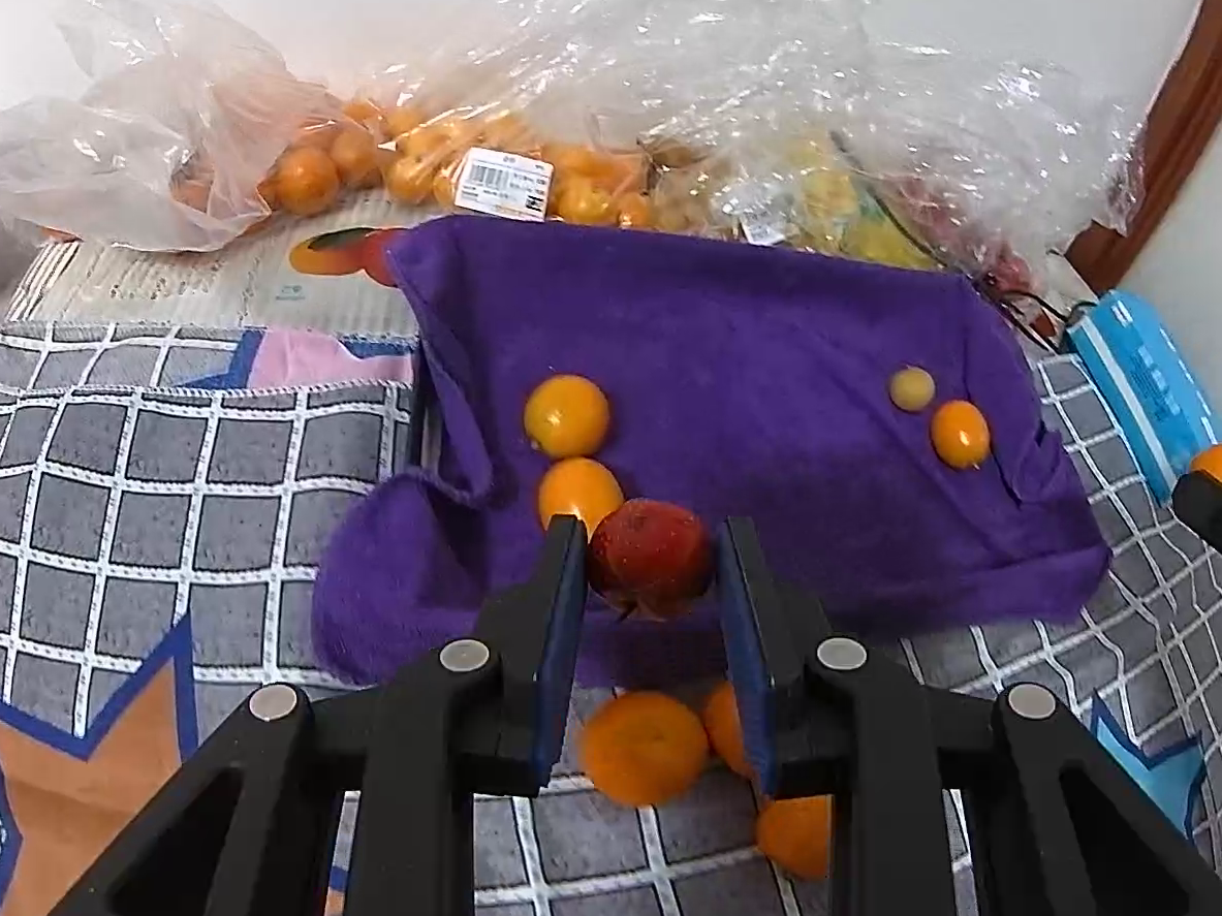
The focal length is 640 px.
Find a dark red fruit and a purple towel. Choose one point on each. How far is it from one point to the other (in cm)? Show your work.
Dark red fruit: pixel (651, 556), depth ≈ 11.0 cm
Purple towel: pixel (764, 339), depth ≈ 34.4 cm
Gap across the image ≈ 8.1 cm
Depth gap = 34.4 - 11.0 = 23.4 cm
Straight-line distance = √(gap across the image² + depth gap²) = √(8.1² + 23.4²) = 24.8 cm
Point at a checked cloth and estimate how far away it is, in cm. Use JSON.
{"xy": [145, 483], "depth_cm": 20.2}
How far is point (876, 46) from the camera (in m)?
0.347
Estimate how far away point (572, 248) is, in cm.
31.8
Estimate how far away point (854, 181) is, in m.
0.385
